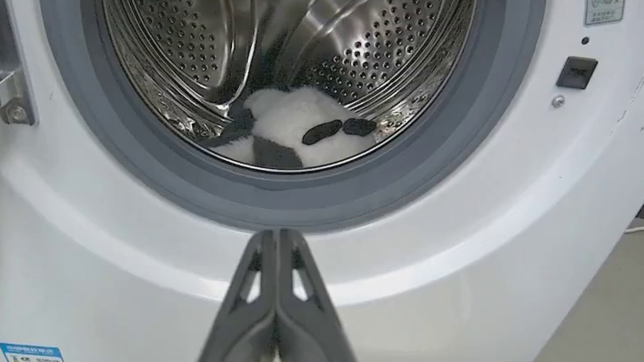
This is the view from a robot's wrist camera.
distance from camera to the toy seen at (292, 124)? about 53.9 cm
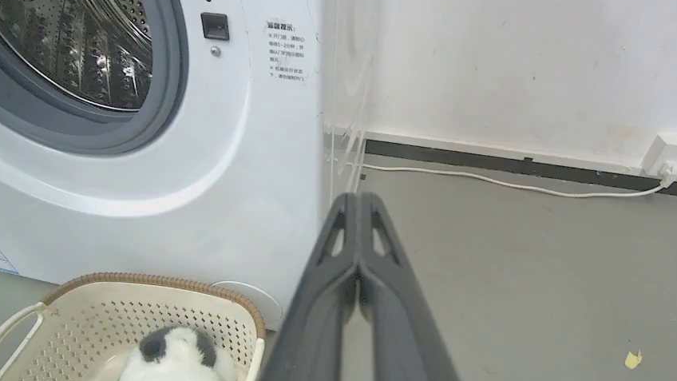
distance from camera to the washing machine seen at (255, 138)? about 37.3 cm
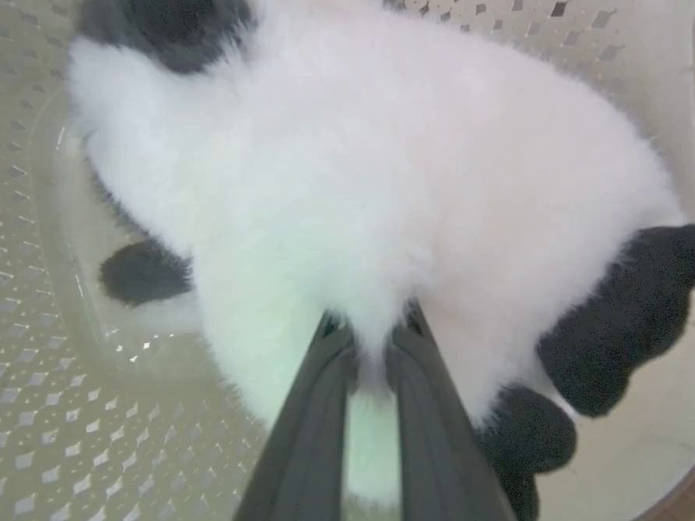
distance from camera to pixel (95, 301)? about 21.7 cm
